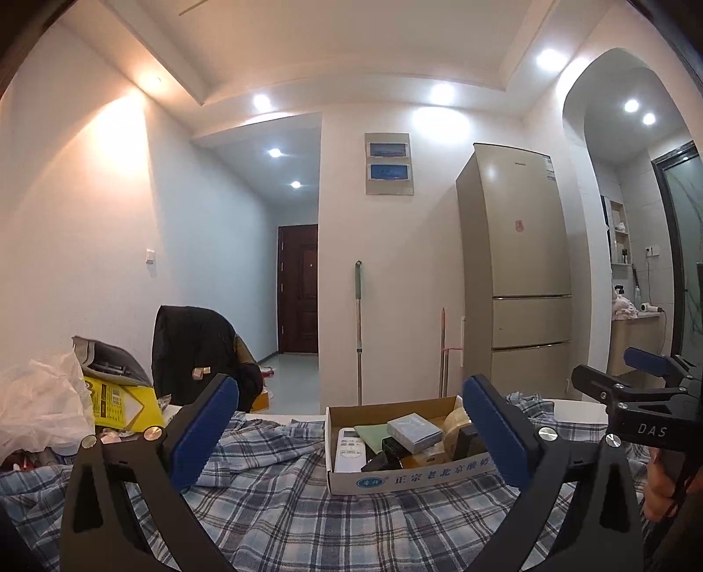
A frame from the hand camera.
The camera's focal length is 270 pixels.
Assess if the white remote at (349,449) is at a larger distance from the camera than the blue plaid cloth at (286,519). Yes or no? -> yes
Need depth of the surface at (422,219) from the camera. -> 1.67 meters
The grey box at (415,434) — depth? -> 0.30 meters
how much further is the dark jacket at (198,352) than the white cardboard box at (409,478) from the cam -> 1.00 meters
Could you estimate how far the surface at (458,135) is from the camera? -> 1.65 meters
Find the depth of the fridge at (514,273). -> 1.14 meters
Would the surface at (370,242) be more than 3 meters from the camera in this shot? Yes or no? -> no
